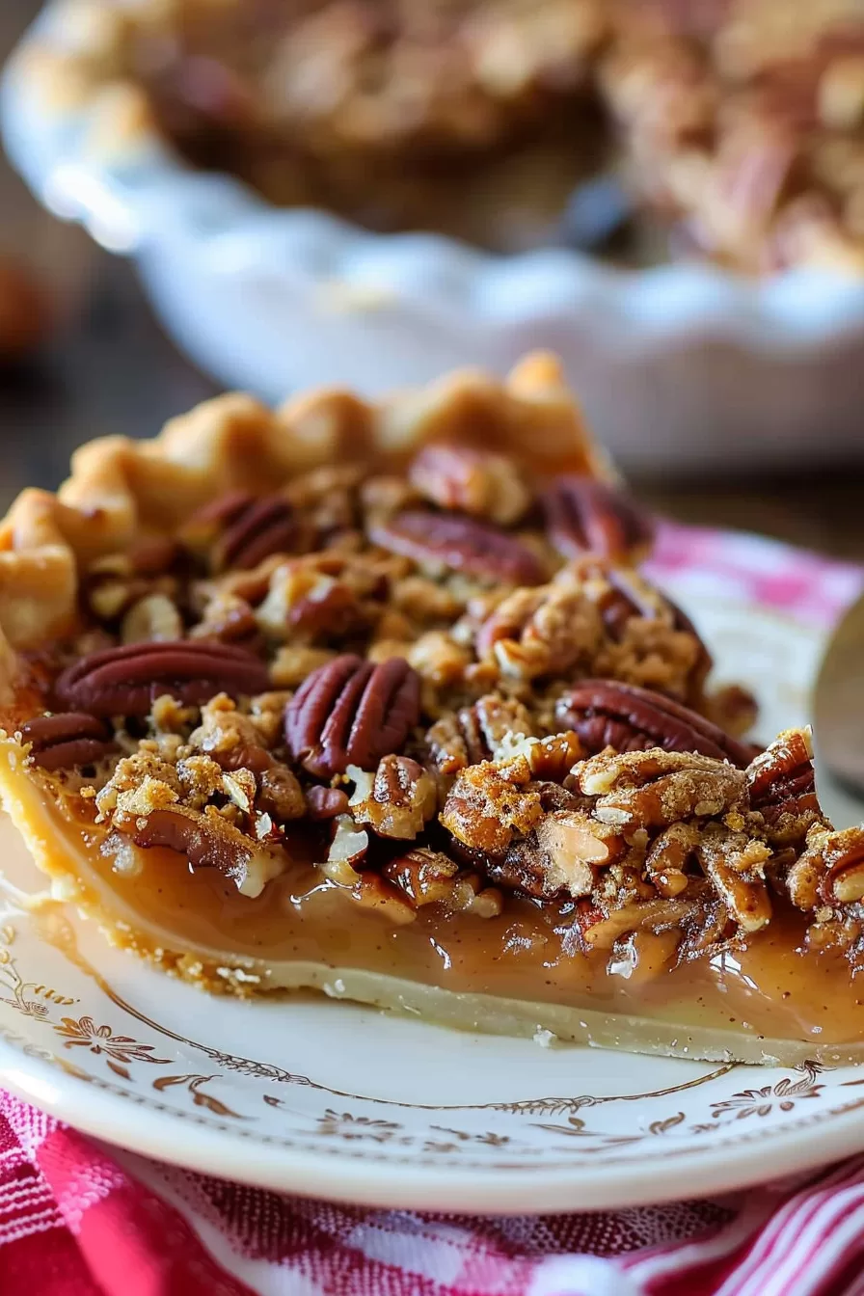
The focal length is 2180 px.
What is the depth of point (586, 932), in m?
0.294
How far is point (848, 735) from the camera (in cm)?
31.7
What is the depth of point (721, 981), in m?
0.294
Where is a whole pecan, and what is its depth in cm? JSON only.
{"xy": [158, 677], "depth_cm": 31.0}
